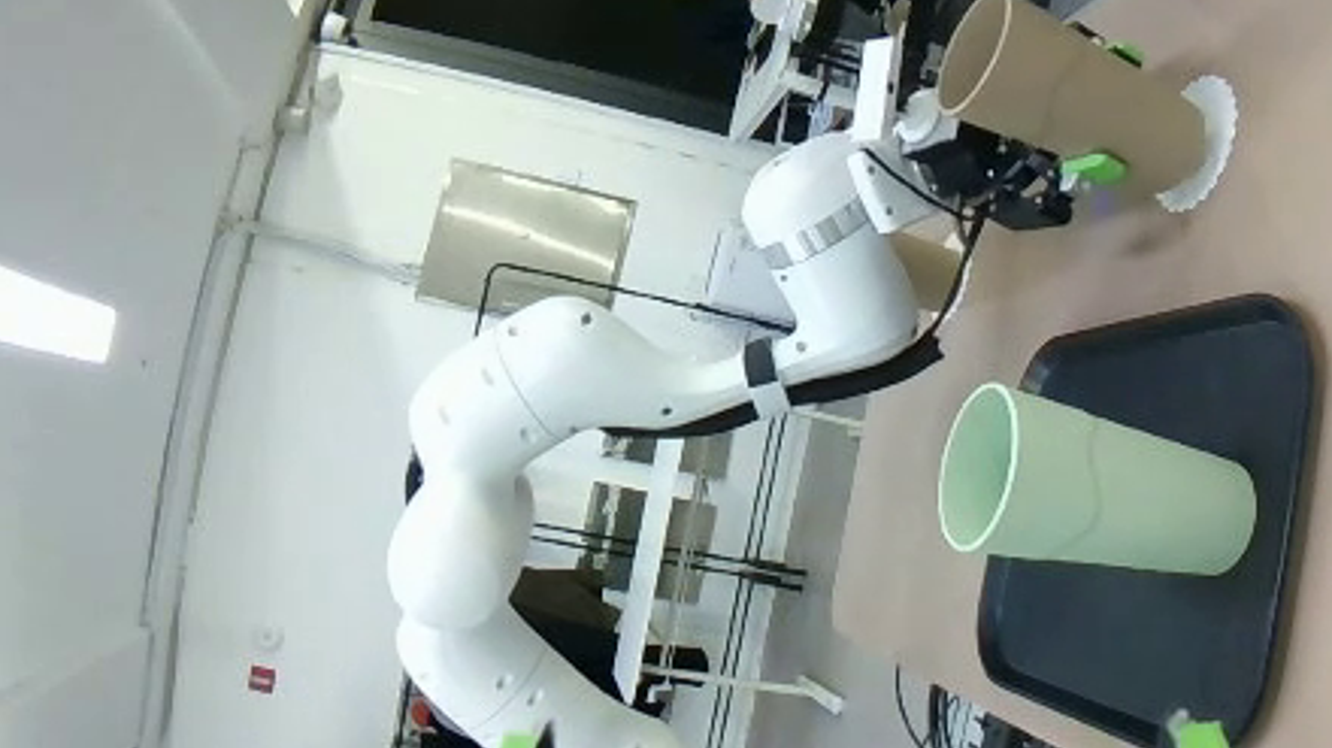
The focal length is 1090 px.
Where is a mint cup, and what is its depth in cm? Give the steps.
Position in the image: (1045, 483)
Opposite edges: (1090, 560), (1105, 422)
Size in pixels = sqrt((1105 - 1090)^2 + (560 - 422)^2) = 139 px
Physical size ≈ 7.0 cm
Distance from the camera = focal length * physical size / size in pixels = 1090 * 7.0 / 139 = 54.9 cm
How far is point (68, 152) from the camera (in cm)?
241.2
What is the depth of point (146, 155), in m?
2.972
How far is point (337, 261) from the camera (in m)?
4.159
